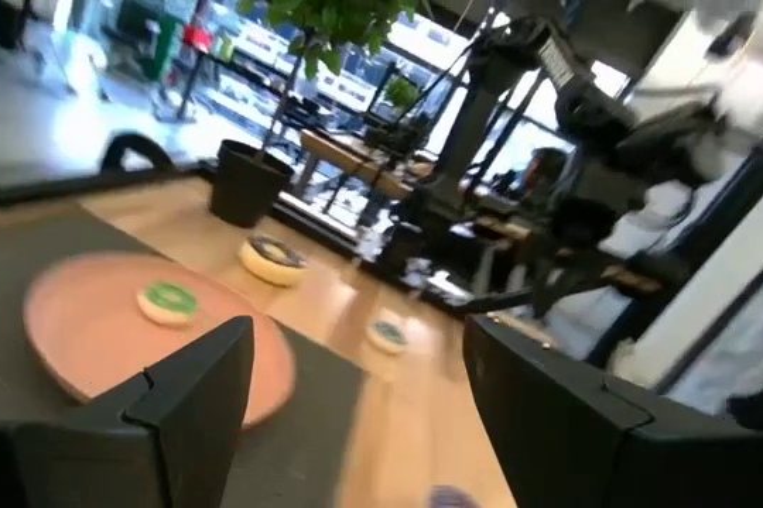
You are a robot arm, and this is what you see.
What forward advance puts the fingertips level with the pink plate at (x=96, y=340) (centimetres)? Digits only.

18.8

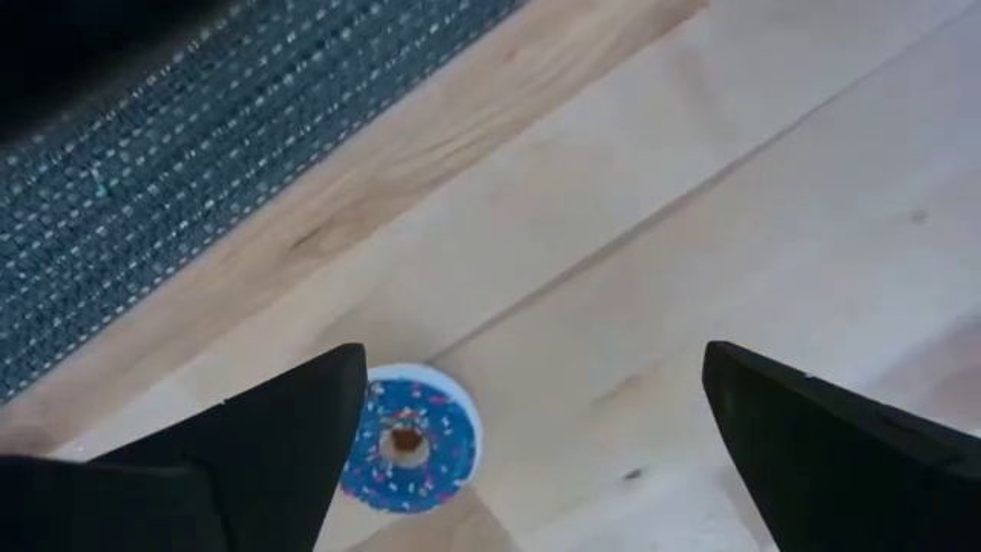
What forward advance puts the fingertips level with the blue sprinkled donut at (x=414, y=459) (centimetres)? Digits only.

3.0

